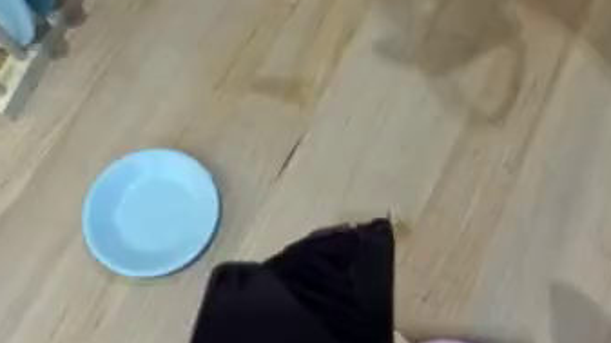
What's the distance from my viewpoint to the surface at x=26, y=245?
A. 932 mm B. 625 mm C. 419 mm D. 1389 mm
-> C. 419 mm
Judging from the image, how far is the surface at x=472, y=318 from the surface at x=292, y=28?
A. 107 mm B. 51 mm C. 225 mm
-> C. 225 mm
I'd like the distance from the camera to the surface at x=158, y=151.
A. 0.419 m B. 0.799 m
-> A. 0.419 m
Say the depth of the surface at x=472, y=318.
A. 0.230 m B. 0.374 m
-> B. 0.374 m
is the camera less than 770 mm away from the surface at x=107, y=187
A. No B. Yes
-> B. Yes
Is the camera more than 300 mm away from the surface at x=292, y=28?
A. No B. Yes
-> B. Yes
